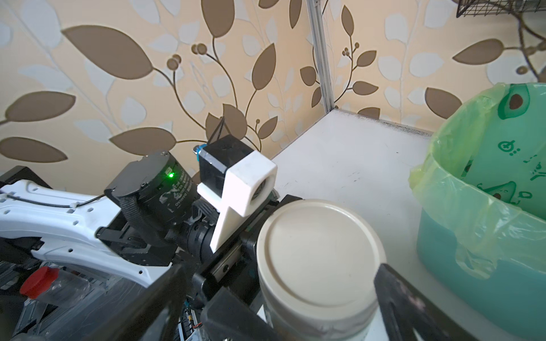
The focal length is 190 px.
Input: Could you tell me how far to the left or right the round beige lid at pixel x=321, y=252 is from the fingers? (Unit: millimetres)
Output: right 27 mm
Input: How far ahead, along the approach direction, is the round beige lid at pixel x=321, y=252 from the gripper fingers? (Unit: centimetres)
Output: 2.2 cm
